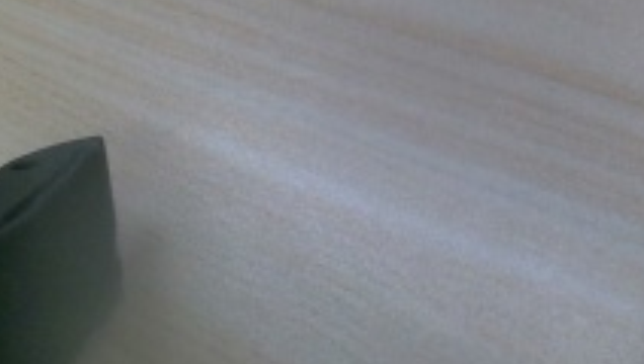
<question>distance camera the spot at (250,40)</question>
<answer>12.9 centimeters</answer>
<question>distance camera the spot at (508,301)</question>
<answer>10.7 centimeters</answer>
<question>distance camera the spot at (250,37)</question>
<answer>13.0 centimeters</answer>
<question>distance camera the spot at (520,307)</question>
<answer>10.7 centimeters</answer>
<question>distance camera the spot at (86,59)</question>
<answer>13.2 centimeters</answer>
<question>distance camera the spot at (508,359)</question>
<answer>10.4 centimeters</answer>
